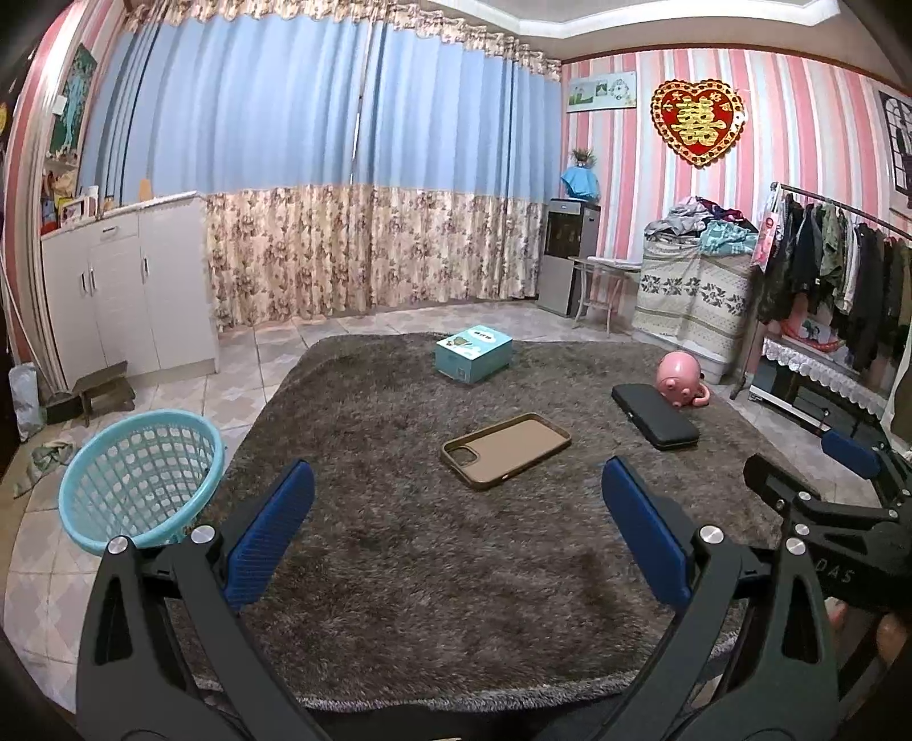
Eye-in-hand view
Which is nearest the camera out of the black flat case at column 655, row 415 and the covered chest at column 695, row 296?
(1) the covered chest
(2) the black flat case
(2)
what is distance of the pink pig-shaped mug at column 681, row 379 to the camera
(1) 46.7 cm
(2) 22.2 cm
(1)
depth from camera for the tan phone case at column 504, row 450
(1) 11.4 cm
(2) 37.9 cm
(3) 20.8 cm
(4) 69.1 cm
(2)
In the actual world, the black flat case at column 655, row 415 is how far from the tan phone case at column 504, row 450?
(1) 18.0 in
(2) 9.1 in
(2)
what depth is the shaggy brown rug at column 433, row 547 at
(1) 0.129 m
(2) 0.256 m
(2)
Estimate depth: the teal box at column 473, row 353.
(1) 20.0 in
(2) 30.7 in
(1)
